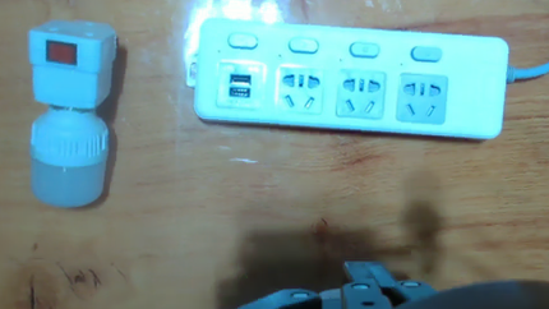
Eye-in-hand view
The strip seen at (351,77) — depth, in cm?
38.8 centimetres.

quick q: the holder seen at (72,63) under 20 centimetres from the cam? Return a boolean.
False

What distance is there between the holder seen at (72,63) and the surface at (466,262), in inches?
Just about 12.2 inches.

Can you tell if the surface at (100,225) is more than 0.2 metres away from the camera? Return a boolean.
True

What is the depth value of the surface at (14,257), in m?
The surface at (14,257) sits about 0.428 metres away.

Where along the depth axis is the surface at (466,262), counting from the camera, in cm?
That's 43.4 centimetres.

